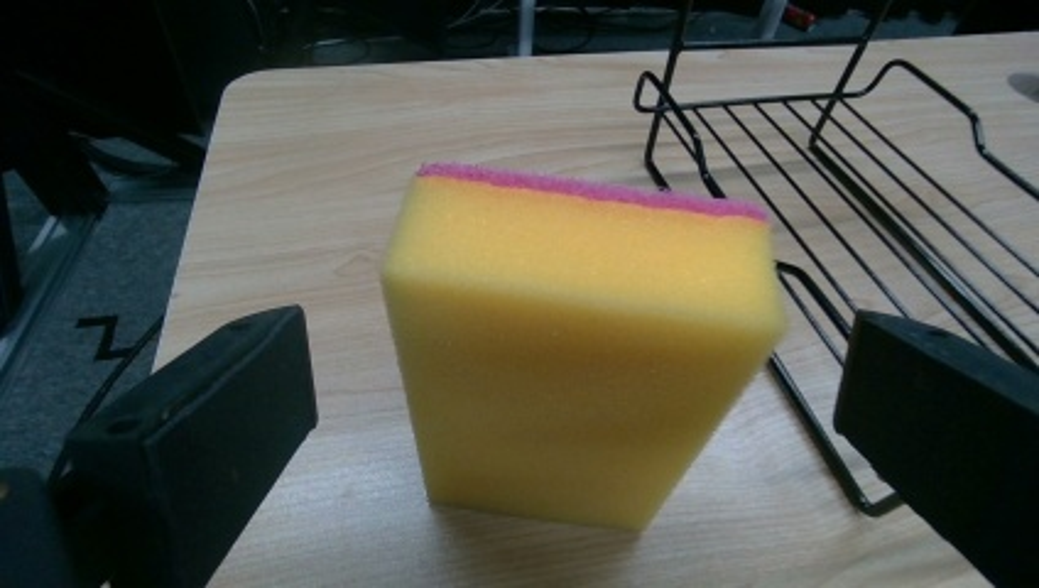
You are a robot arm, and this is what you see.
Q: which direction does the sponge need to be dragged to reach the rack at (807, 153), right or left?
A: right
Q: Looking at the picture, is the sponge down or up from the rack at (807, 153)? Just say which.
A: down
Q: Check this for me: is the sponge wider than 2.9 centimetres? (yes/no)
A: yes
Q: Relative to the rack at (807, 153), is the sponge closer to or farther from the camera?
A: closer
